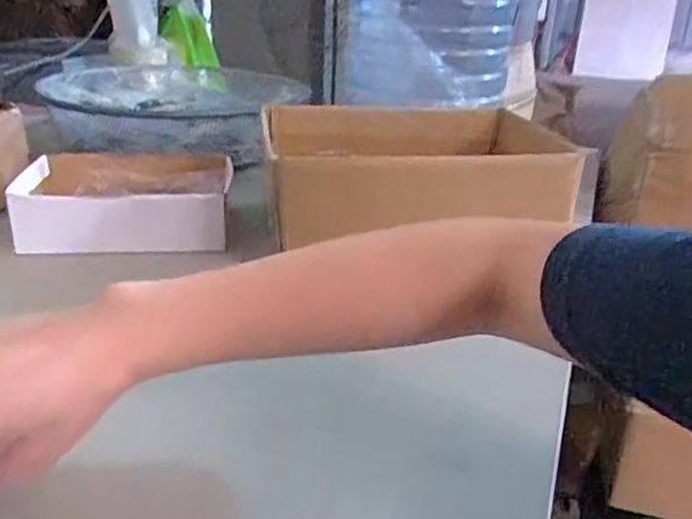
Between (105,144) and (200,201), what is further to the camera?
(105,144)

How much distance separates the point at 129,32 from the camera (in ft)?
4.182

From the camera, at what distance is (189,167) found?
82.6 cm

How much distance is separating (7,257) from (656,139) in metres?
0.992

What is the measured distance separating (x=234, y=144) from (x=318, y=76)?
138.4 cm

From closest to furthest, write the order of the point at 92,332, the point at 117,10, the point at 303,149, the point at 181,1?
the point at 92,332, the point at 303,149, the point at 117,10, the point at 181,1

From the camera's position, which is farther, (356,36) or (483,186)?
(356,36)

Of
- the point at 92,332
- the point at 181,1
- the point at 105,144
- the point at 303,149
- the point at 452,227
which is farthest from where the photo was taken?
the point at 181,1

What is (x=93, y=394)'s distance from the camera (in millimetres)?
358

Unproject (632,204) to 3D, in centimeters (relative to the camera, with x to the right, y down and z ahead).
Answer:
(36.4, -6.9, 84.7)

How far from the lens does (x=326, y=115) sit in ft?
2.725

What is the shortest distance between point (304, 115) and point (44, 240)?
33.4 cm

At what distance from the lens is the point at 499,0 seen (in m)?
0.884

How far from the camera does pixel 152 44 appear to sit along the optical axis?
4.273 feet

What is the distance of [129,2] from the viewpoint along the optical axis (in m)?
1.240

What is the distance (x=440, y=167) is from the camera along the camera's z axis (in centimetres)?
66.2

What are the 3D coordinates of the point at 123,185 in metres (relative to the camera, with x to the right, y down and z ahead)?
(-0.262, -0.087, 0.785)

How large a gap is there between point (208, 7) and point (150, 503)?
132.8cm

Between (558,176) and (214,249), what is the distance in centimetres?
37.8

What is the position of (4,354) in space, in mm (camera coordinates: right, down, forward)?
(-181, 50, 353)

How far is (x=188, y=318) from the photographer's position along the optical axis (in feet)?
1.232

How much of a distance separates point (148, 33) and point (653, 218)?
3.155ft

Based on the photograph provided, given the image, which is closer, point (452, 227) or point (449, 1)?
point (452, 227)
